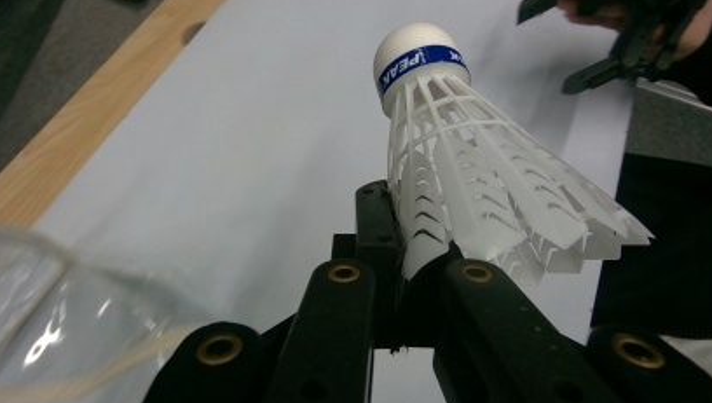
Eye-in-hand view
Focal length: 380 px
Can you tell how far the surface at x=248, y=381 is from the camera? The camera is 5.3 centimetres from the surface at x=248, y=381.
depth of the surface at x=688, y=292 Approximately 33.3 centimetres.
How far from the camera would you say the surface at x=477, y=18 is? Around 46.2 centimetres.
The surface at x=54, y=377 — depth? Approximately 30.4 centimetres.
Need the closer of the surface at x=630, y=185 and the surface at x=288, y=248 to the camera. the surface at x=288, y=248
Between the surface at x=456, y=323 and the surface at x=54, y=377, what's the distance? That's roughly 37.4 centimetres.
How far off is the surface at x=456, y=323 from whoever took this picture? Somewhere near 6.7 centimetres.
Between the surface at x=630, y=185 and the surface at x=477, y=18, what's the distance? About 26.3 centimetres, straight-line.
